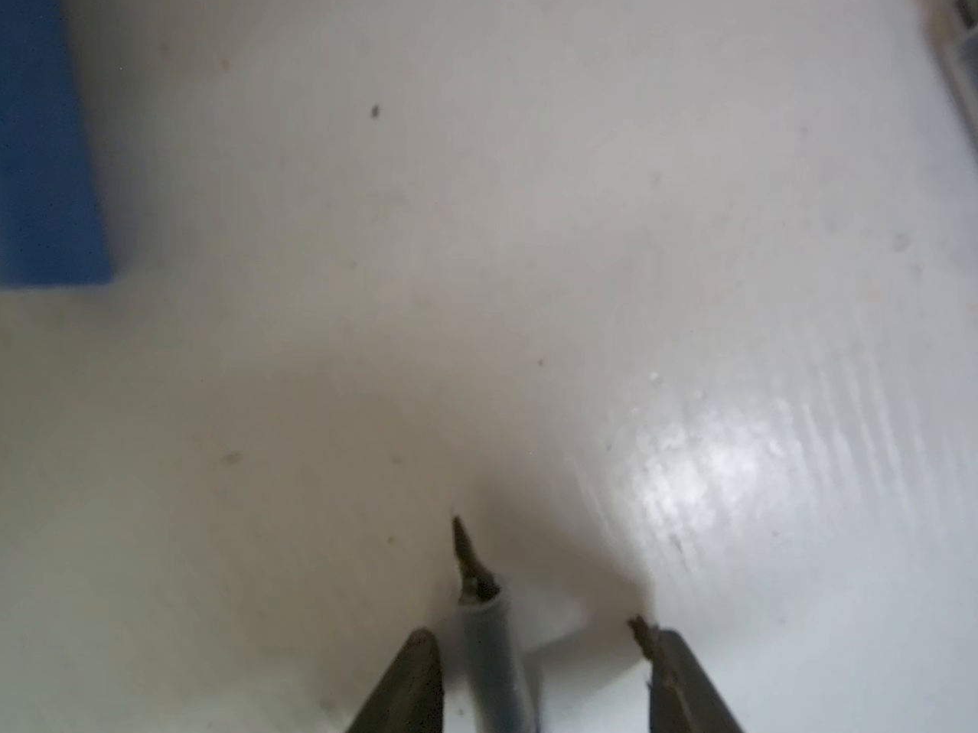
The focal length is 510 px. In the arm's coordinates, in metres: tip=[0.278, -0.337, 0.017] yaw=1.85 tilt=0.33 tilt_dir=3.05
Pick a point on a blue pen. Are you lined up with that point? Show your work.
Blue pen: pixel (502, 705)
Going straight down, the gripper lands at: (540, 643)
Gap right in the image ≈ -0.008 m
Gap up in the image ≈ -0.010 m
Image right, in the arm's axes = (cos(yaw), sin(yaw)) = (cos(1.85), sin(1.85)) = (-0.276, 0.961)
Image up, in the arm's axes = (-sin(yaw), cos(yaw)) = (-0.961, -0.276)
Move = gap right × image right + gap up × image up = -0.008 × (-0.276, 0.961) + (-0.010) × (-0.961, -0.276) = (0.012, -0.005) m
New position = tip + move = (0.278, -0.337) + (0.012, -0.005) = (0.290, -0.342) m
Distance to move = √(0.012² + (-0.005)²) = 0.013 m
Lined up (within 0.02 m)? 0.013 < 0.02, so yes
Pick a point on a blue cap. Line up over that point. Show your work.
Blue cap: pixel (1, 101)
Going straight down, the gripper lands at: (540, 643)
Gap right in the image ≈ -0.071 m
Gap up in the image ≈ 0.086 m
Image right, in the arm's axes = (cos(yaw), sin(yaw)) = (cos(1.85), sin(1.85)) = (-0.276, 0.961)
Image up, in the arm's axes = (-sin(yaw), cos(yaw)) = (-0.961, -0.276)
Move = gap right × image right + gap up × image up = -0.071 × (-0.276, 0.961) + 0.086 × (-0.961, -0.276) = (-0.063, -0.092) m
New position = tip + move = (0.278, -0.337) + (-0.063, -0.092) = (0.215, -0.429) m
Distance to move = √((-0.063)² + (-0.092)²) = 0.112 m
Lined up before moving (within 0.02 m)? 0.112 ≥ 0.02, so no
